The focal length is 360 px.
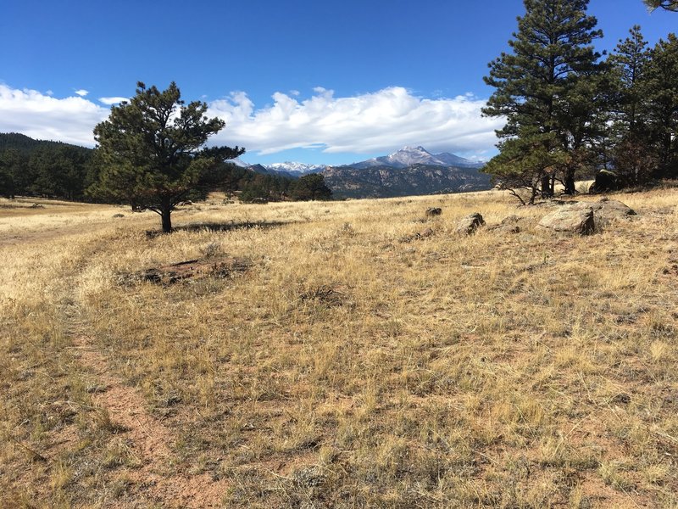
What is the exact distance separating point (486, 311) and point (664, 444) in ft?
11.9

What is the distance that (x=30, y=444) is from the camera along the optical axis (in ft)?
13.8

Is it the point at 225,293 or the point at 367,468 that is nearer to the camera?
the point at 367,468

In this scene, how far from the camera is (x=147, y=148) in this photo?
22703 millimetres

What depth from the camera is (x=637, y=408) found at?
434 cm

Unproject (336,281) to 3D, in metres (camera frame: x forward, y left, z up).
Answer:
(9.92, 0.08, -0.73)

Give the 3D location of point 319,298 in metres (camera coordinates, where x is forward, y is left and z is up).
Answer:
(8.67, 0.46, -1.04)

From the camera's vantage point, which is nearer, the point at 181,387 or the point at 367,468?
the point at 367,468

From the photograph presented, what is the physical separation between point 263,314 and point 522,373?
5.15 meters

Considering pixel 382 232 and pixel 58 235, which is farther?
pixel 58 235

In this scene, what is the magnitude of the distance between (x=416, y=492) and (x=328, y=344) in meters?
3.12

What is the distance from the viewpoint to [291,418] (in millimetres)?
4617

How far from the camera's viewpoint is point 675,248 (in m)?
9.43

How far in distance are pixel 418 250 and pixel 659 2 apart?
54.1 feet

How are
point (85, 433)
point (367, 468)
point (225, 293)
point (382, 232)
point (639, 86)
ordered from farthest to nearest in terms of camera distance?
point (639, 86)
point (382, 232)
point (225, 293)
point (85, 433)
point (367, 468)

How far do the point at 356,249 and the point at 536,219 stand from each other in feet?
25.0

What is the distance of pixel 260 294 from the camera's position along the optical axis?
29.7 feet

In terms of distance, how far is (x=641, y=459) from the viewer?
11.9ft

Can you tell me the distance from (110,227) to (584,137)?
37.0 metres

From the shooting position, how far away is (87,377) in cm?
566

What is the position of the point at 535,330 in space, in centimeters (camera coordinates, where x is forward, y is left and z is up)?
(646, -350, -135)

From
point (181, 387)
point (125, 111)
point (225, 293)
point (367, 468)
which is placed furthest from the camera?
point (125, 111)

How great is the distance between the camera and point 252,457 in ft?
13.0
